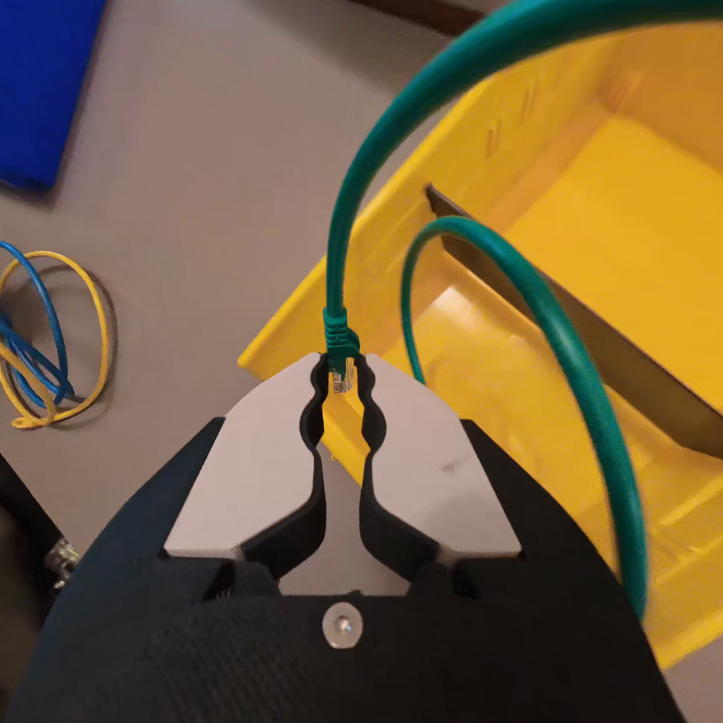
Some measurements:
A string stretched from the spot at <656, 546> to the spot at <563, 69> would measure 240 millimetres.
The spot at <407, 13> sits 291 millimetres from the camera.
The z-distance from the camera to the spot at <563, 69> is 197 millimetres.
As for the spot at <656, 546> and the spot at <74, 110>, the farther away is the spot at <74, 110>.
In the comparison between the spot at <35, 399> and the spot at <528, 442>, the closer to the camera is the spot at <528, 442>.
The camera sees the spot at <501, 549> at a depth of 64 millimetres.
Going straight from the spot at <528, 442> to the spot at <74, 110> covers 570 millimetres.
